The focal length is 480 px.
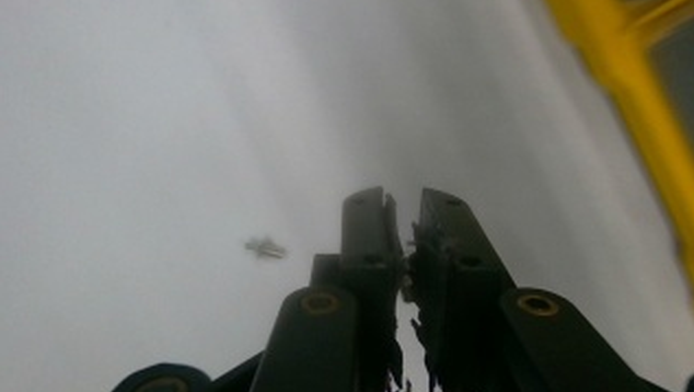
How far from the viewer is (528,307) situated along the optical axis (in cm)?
6.9

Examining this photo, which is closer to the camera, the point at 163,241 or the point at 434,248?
the point at 434,248

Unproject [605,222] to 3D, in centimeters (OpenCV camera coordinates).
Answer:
(12.6, 1.3, 23.0)

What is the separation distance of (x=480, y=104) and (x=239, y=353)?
164mm

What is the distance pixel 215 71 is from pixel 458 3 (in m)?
0.12

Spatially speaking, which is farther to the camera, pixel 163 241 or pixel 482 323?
pixel 163 241

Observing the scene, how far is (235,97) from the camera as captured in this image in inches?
8.76

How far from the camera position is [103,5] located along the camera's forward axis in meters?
0.22

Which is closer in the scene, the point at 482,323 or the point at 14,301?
the point at 482,323

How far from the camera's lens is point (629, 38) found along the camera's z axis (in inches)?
8.04

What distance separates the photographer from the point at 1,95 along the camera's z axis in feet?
0.71

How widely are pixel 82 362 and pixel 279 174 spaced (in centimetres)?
12.4

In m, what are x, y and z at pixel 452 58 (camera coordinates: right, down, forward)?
(0.050, -0.066, 0.228)

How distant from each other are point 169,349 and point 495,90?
19.5 centimetres

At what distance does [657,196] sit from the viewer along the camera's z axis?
0.759 feet

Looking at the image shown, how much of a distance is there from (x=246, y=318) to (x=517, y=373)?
175 millimetres

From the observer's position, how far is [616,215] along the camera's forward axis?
0.755 ft

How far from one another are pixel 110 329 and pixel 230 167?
9.2 cm

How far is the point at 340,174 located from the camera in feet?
0.73

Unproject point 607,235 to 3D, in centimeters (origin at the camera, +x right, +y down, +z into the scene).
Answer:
(12.8, 1.9, 23.0)

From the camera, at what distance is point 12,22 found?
21.8 centimetres
